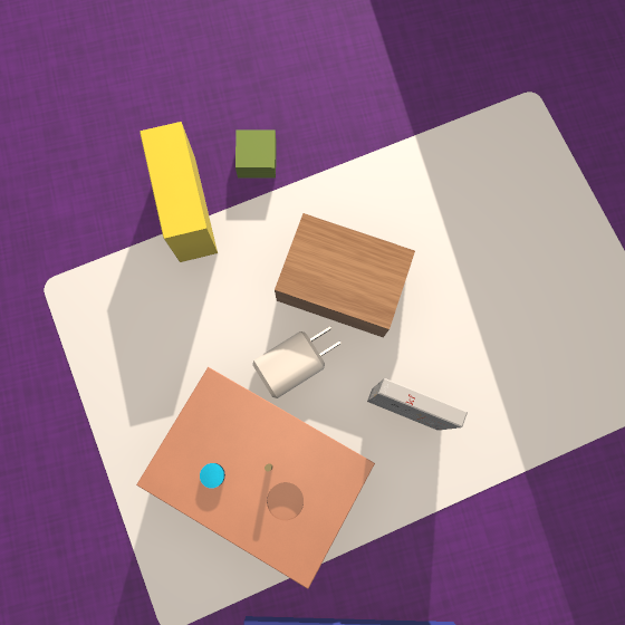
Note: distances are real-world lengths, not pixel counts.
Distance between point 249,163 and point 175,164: 6.3 cm
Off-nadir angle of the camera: 12 deg
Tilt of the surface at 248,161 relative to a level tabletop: 1 deg
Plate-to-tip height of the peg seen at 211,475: 0.6 cm
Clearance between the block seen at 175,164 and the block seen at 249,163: 2.9 cm
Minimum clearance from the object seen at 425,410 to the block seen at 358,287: 3.9 cm
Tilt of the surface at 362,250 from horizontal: 0 deg
